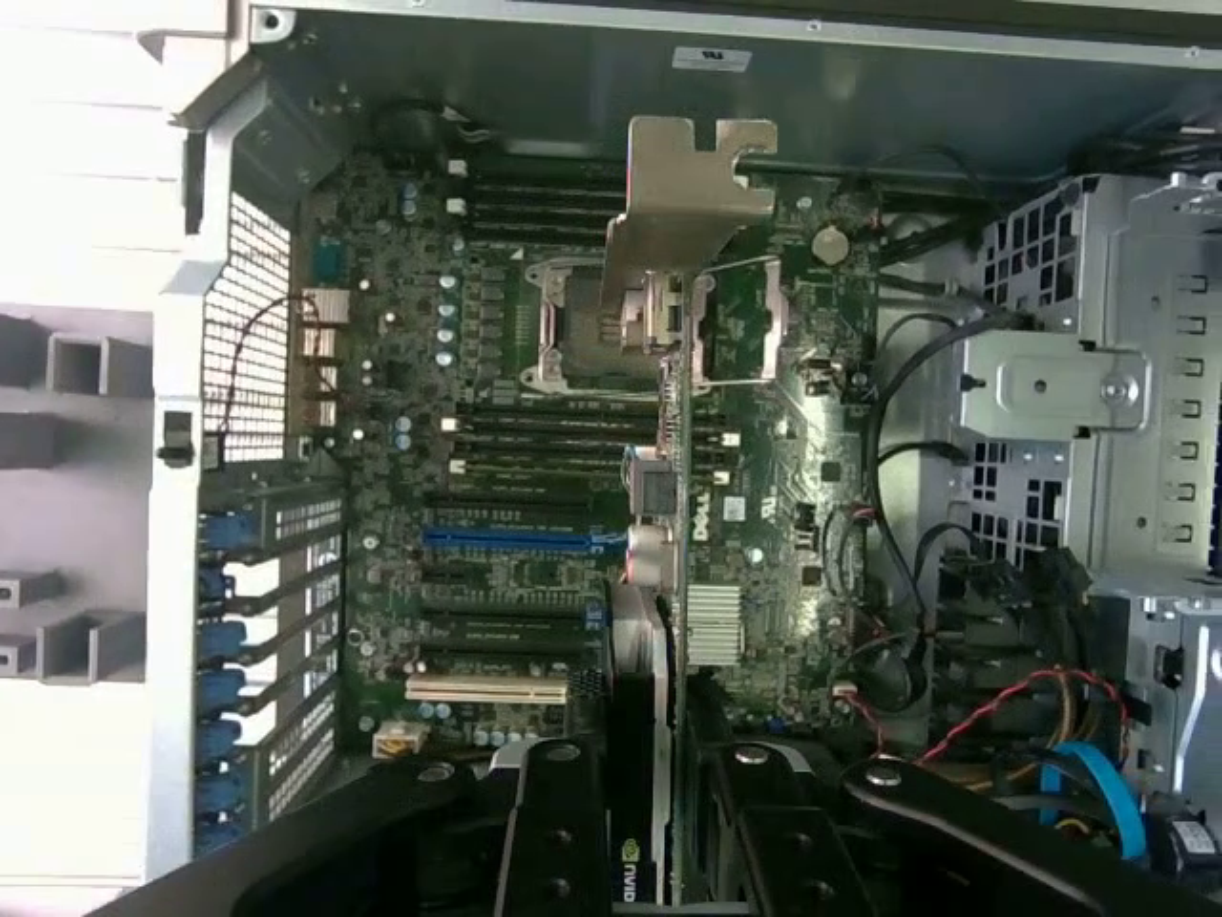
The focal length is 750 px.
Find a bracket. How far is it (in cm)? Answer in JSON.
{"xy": [1033, 386], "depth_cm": 33.4}
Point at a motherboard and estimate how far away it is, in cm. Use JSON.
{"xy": [503, 421], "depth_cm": 40.5}
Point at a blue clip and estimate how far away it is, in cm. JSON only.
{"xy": [1117, 797], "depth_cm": 28.3}
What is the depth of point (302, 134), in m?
0.315
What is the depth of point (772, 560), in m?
0.415
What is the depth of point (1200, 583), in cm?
31.2
